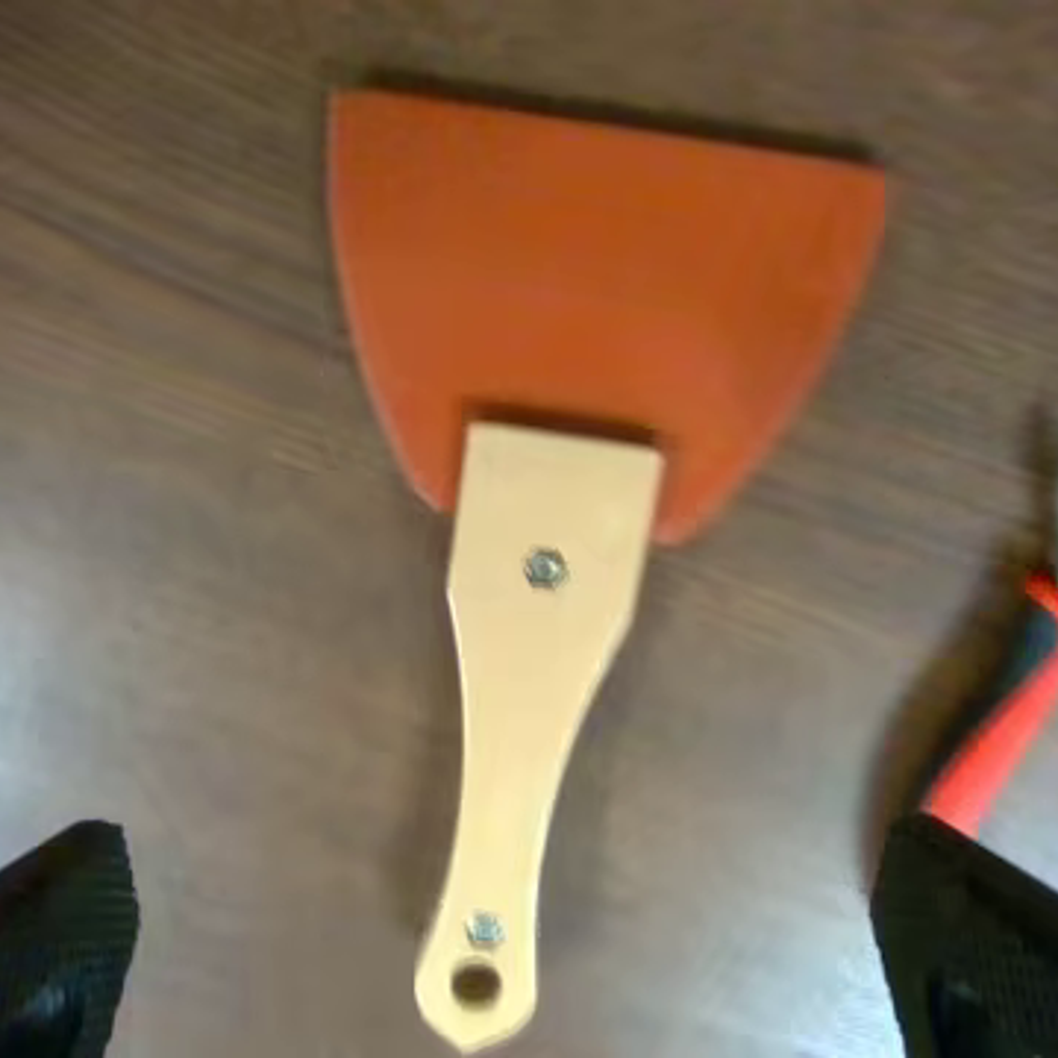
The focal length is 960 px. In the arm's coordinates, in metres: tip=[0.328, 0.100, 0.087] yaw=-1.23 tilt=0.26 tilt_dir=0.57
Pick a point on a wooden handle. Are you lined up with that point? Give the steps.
Wooden handle: pixel (556, 498)
Going straight down, the gripper lands at: (533, 627)
Offset right in the image ~ 0.004 m
Offset up in the image ~ 0.024 m
Image right, in the arm's axes = (cos(yaw), sin(yaw)) = (cos(-1.23), sin(-1.23)) = (0.334, -0.942)
Image up, in the arm's axes = (-sin(yaw), cos(yaw)) = (0.942, 0.334)
Move = offset right * image right + offset up * image up = 0.004 * (0.334, -0.942) + 0.024 * (0.942, 0.334) = (0.024, 0.004) m
Goal = tip + move = (0.328, 0.100) + (0.024, 0.004) = (0.352, 0.104) m
Length of the move = sqrt(0.024**2 + 0.004**2) = 0.024 m
Lined up (within 0.02 m)? 0.024 >= 0.02, so no
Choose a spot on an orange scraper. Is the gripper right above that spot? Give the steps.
Orange scraper: pixel (603, 274)
Going straight down, the gripper lands at: (533, 627)
Offset right in the image ~ 0.012 m
Offset up in the image ~ 0.063 m
Image right, in the arm's axes = (cos(yaw), sin(yaw)) = (cos(-1.23), sin(-1.23)) = (0.334, -0.942)
Image up, in the arm's axes = (-sin(yaw), cos(yaw)) = (0.942, 0.334)
Move = offset right * image right + offset up * image up = 0.012 * (0.334, -0.942) + 0.063 * (0.942, 0.334) = (0.063, 0.010) m
Goal = tip + move = (0.328, 0.100) + (0.063, 0.010) = (0.391, 0.110) m
Length of the move = sqrt(0.063**2 + 0.010**2) = 0.064 m
Lined up (within 0.02 m)? 0.064 >= 0.02, so no
